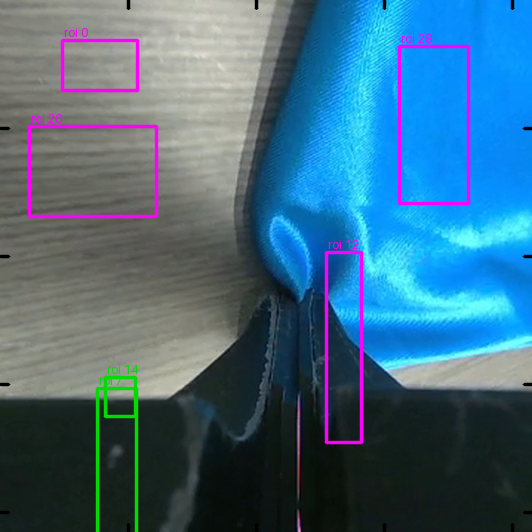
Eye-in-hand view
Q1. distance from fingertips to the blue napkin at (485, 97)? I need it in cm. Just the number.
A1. 7.6

